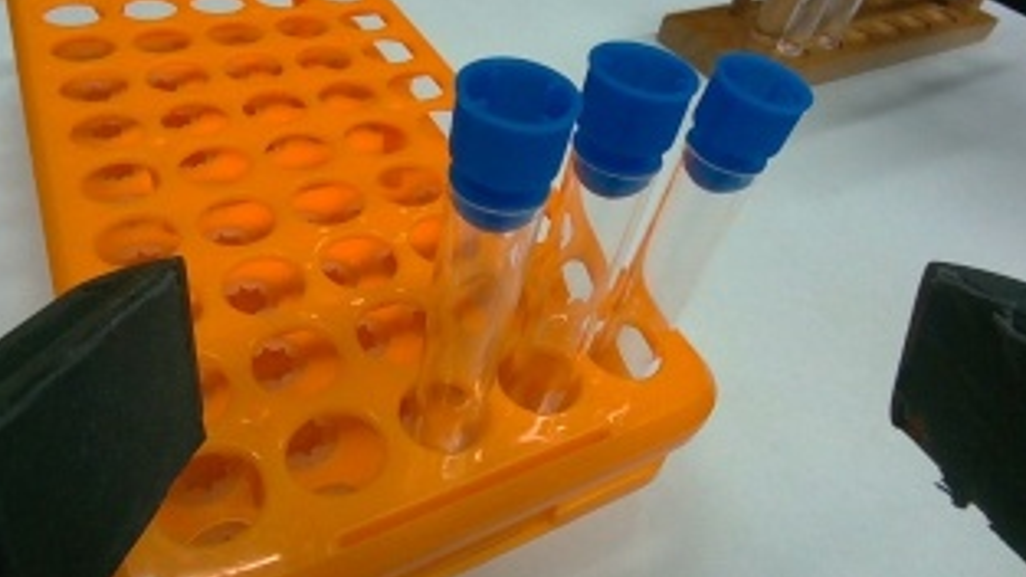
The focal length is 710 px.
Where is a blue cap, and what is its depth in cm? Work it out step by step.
Pixel: (516, 99)
Endpoints: (474, 225), (528, 64)
Size in the image = √((528 - 474)² + (225 - 64)²) = 170 px
Actual size ≈ 2.3 cm
Distance = focal length · actual size / size in the image = 710 · 2.3 / 170 = 9.6 cm
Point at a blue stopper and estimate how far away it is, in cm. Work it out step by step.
Pixel: (755, 99)
Endpoints: (695, 182), (777, 63)
Size in the image = √((777 - 695)² + (182 - 63)²) = 145 px
Actual size ≈ 2.3 cm
Distance = focal length · actual size / size in the image = 710 · 2.3 / 145 = 11.3 cm
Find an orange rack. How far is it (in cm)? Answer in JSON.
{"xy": [234, 80], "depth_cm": 21.4}
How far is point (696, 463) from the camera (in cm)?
19.9
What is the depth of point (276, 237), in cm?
16.9
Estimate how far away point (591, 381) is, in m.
0.152
